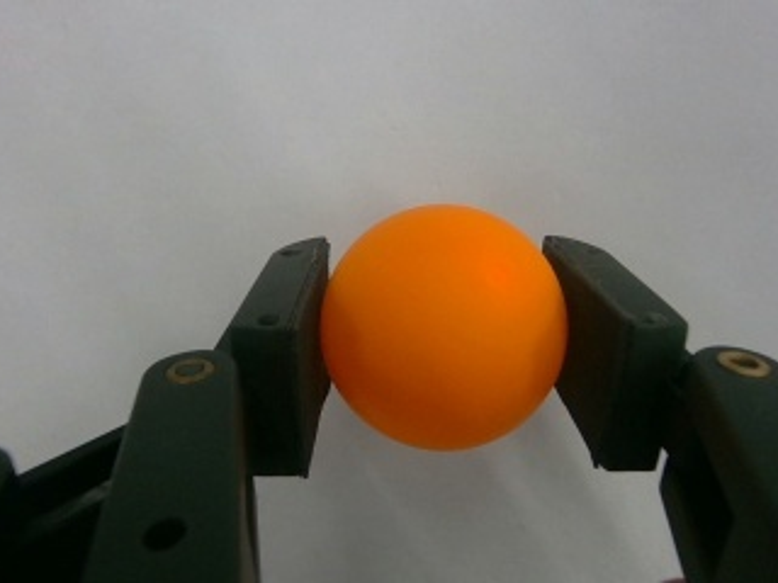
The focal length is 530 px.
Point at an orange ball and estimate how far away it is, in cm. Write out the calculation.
Pixel: (443, 317)
Edges: (443, 205), (443, 448)
Span in the image = 448 - 205 = 243 px
True span ≈ 4.2 cm
Depth = focal length · true span / span in the image = 530 · 4.2 / 243 = 9.2 cm
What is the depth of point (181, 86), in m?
0.134
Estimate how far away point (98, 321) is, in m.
0.134
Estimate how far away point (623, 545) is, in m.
0.131
